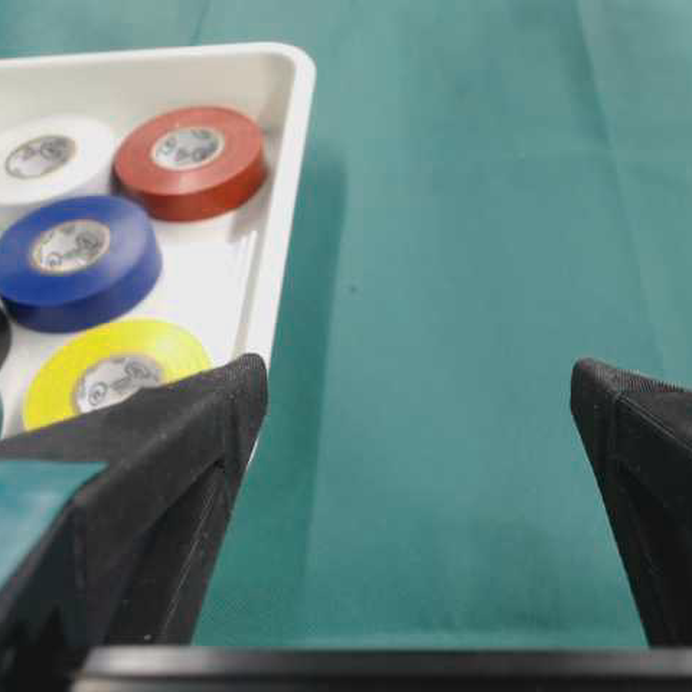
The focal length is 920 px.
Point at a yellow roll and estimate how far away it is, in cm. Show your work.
Location: (118, 359)
Opposite edges: (28, 393), (190, 334)
Size in the image = sqrt((190 - 28)^2 + (393 - 334)^2) = 172 px
Actual size ≈ 6.8 cm
Distance from the camera = focal length * actual size / size in the image = 920 * 6.8 / 172 = 36.4 cm
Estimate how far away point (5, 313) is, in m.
0.41
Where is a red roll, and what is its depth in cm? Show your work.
Location: (193, 162)
Opposite edges: (115, 173), (262, 155)
Size in the image = sqrt((262 - 115)^2 + (173 - 155)^2) = 148 px
Actual size ≈ 7.4 cm
Distance from the camera = focal length * actual size / size in the image = 920 * 7.4 / 148 = 46.0 cm
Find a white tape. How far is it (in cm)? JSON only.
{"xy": [49, 159], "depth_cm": 48.3}
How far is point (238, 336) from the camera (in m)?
0.40
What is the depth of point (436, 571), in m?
0.32
